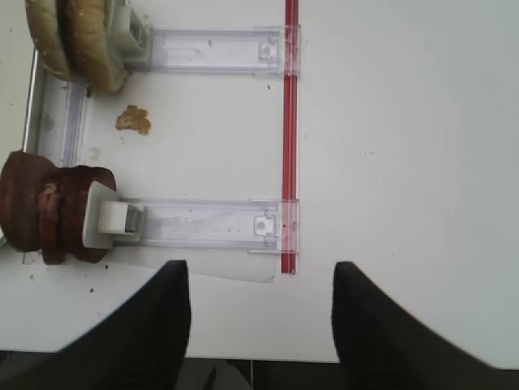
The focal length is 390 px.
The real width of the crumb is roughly 0.024 m.
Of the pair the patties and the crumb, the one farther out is the crumb.
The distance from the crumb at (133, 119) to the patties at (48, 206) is 0.097 m.
